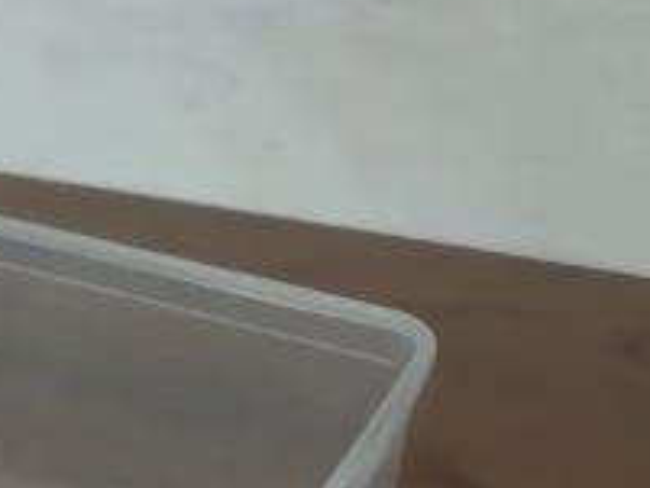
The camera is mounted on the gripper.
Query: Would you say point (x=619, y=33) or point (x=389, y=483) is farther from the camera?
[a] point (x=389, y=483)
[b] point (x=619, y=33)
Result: b
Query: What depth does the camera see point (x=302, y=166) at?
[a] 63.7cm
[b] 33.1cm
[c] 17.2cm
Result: a
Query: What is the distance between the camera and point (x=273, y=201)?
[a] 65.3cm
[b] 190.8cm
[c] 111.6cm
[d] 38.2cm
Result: a
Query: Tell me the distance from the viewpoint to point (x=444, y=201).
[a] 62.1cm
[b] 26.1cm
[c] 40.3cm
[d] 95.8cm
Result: a
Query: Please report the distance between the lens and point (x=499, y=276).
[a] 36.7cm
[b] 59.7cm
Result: b
